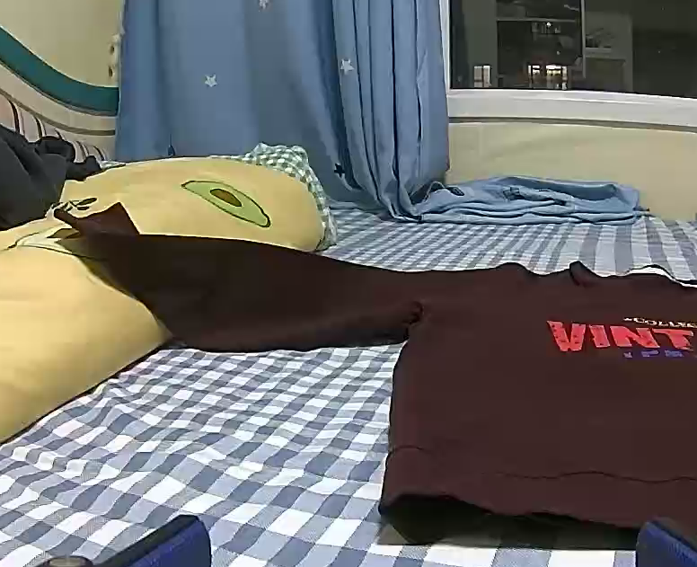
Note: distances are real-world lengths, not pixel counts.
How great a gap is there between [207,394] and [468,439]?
244 mm

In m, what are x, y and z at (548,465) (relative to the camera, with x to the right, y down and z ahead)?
(0.121, 0.110, 0.385)

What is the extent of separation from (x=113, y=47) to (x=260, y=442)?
5.229 feet

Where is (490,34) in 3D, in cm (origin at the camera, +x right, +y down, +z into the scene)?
(36.3, -67.4, 168.0)

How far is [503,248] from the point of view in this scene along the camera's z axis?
1.155 meters

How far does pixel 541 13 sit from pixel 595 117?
344 mm

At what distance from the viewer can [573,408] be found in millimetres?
469

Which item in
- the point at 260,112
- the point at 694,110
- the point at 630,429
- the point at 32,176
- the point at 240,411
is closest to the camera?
the point at 630,429

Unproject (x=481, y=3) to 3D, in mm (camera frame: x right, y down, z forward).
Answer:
(338, -763, 1670)

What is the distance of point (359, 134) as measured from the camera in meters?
1.549

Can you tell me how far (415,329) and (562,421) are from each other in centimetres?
24.4

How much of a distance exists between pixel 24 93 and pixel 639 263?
1.390m

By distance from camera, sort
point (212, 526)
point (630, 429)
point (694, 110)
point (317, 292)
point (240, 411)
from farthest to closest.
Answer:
point (694, 110) → point (317, 292) → point (240, 411) → point (630, 429) → point (212, 526)

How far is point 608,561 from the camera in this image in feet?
0.996

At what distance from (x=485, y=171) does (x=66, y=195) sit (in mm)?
1021

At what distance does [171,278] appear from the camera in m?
0.673

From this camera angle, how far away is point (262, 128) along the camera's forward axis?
174.7 cm

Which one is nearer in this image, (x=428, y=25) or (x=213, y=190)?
(x=213, y=190)

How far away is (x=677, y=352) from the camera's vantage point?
599 millimetres

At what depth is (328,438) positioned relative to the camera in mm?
474

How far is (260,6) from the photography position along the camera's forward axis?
1.625m

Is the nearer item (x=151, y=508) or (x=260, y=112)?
(x=151, y=508)

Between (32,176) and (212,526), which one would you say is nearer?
(212,526)
